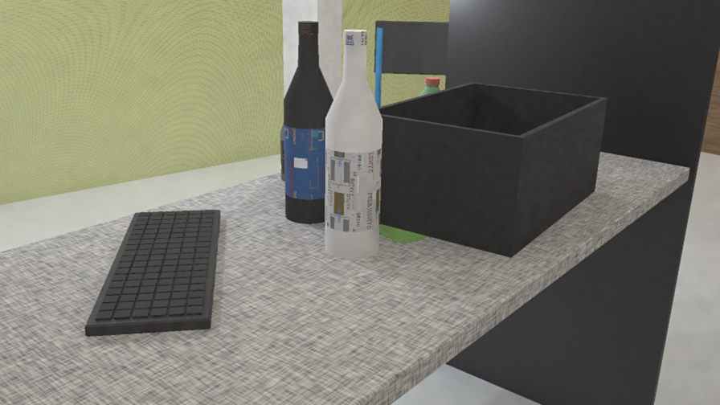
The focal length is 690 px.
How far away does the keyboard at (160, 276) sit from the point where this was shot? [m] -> Close to 0.844 metres.
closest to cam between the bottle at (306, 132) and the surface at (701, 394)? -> Closer: the bottle at (306, 132)
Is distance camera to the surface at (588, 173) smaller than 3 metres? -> yes
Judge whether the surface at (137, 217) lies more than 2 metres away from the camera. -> no
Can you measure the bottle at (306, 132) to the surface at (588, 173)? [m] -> About 0.507 metres, straight-line.
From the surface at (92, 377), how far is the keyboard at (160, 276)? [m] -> 0.200 metres or so.
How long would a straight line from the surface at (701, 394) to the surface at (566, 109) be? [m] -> The distance is about 1.069 metres.
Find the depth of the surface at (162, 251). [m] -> 0.910 metres or so.
